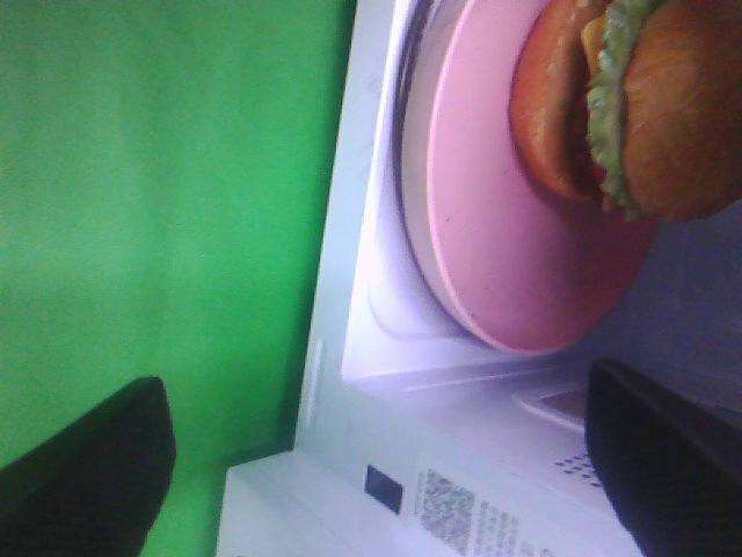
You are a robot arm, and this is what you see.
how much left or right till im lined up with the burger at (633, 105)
right 0.110 metres

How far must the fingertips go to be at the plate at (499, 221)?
0.189 metres

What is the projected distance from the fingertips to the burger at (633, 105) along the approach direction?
0.141 metres

